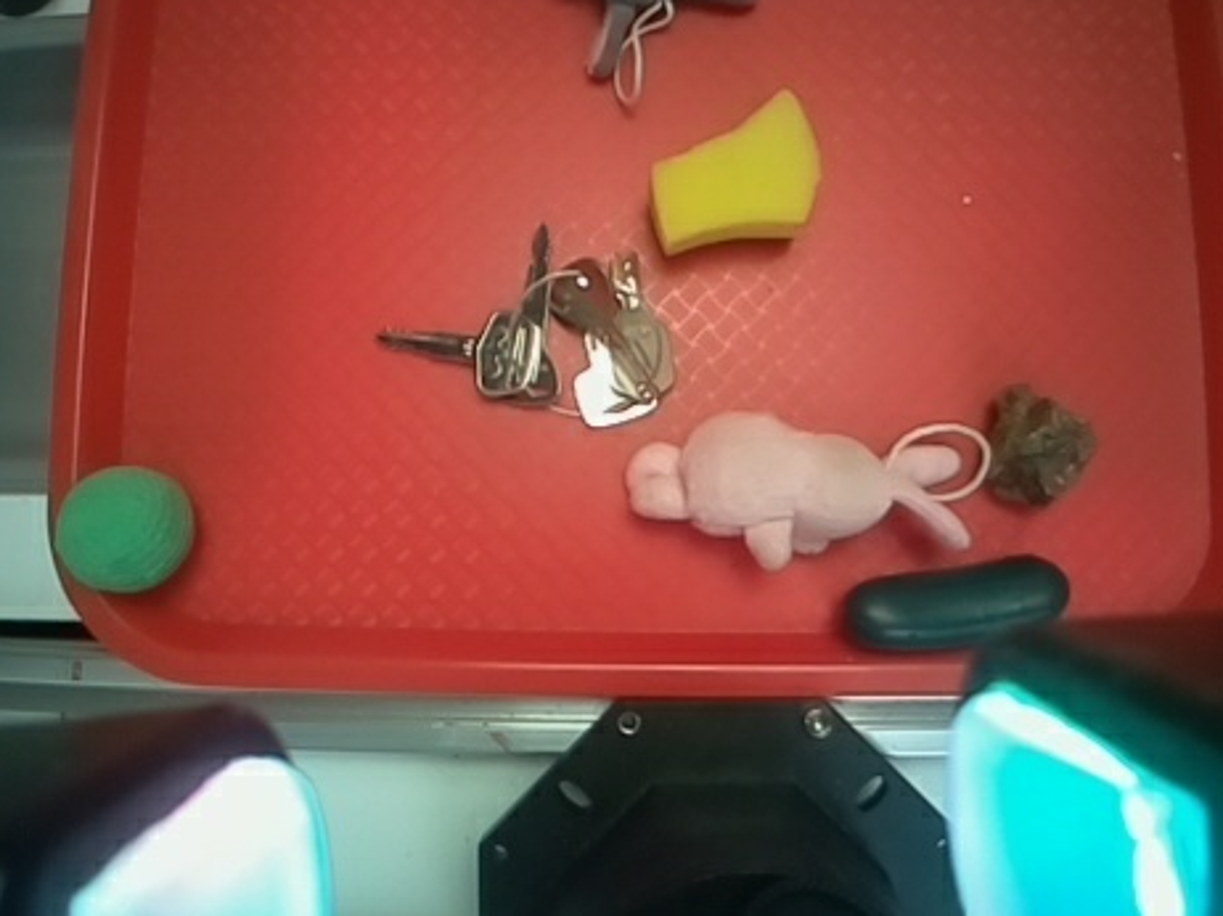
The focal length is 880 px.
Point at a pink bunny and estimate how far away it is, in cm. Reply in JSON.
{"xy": [755, 477], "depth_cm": 26.2}
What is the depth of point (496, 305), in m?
0.301
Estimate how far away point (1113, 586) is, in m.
0.296
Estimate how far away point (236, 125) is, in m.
0.305
